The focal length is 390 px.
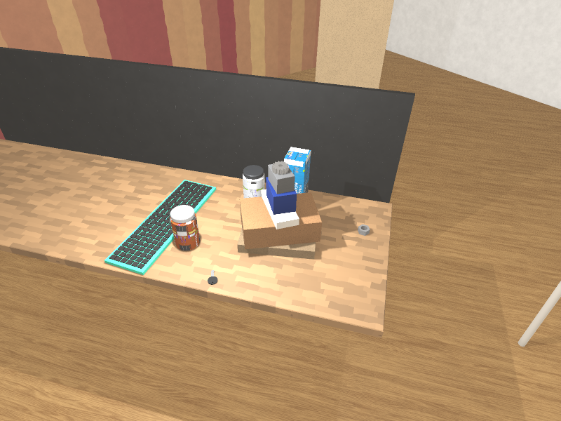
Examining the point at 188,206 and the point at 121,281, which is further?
the point at 121,281

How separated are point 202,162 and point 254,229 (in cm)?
79.0

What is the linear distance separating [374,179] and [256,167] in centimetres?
54.9

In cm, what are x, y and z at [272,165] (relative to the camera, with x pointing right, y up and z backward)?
(-2.2, 12.0, -105.5)

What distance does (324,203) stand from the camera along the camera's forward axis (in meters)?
1.358

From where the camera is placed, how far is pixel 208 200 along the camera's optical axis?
136.4cm

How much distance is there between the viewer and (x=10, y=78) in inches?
69.48

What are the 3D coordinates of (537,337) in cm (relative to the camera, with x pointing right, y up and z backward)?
(111.4, -54.9, -170.2)

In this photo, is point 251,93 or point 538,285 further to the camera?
point 538,285

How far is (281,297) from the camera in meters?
1.042

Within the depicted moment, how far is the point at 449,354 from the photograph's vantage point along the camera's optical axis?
163.1 cm

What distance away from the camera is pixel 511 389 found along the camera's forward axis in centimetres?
152.2

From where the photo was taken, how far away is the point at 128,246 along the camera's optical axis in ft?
3.803

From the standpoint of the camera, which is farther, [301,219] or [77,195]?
[77,195]

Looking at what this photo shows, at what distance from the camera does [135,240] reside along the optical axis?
3.873 ft

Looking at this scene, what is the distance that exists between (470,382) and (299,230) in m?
1.016

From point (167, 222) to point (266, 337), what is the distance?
73.2 centimetres
